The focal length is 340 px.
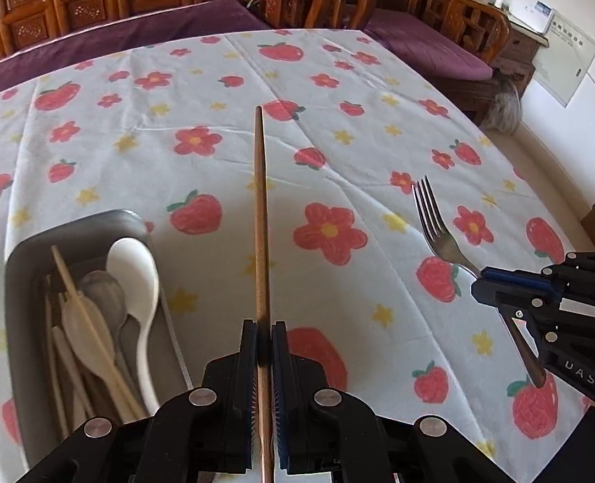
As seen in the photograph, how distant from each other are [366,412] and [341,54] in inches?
24.73

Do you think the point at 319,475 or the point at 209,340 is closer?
the point at 319,475

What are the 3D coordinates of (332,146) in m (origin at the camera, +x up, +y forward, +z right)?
(0.114, 0.394, 0.043)

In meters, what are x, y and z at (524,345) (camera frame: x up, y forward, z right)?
(-0.070, 0.188, 0.159)

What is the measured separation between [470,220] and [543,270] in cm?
20.1

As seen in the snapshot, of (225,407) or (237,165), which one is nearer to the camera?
(225,407)

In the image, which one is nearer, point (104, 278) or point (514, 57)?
point (104, 278)

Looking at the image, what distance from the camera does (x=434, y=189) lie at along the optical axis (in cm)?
38.4

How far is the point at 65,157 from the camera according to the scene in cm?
32.5

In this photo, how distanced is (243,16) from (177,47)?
0.510 metres

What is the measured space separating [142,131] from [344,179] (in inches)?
9.71

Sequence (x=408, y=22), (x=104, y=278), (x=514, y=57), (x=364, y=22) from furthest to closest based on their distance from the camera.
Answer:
(x=514, y=57)
(x=408, y=22)
(x=364, y=22)
(x=104, y=278)

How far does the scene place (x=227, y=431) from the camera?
0.070 m

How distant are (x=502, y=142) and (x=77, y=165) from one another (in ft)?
6.114

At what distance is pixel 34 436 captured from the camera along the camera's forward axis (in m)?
0.140

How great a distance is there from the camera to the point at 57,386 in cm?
19.1

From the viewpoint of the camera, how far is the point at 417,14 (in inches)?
49.62

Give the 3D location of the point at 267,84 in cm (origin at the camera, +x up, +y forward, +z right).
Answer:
(23.1, 45.7, -4.0)

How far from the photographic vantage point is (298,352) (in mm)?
252

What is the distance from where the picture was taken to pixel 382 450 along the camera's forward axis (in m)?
0.061

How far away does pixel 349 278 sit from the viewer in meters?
0.296

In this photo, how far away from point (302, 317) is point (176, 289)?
0.105m

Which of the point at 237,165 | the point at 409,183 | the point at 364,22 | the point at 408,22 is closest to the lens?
the point at 237,165
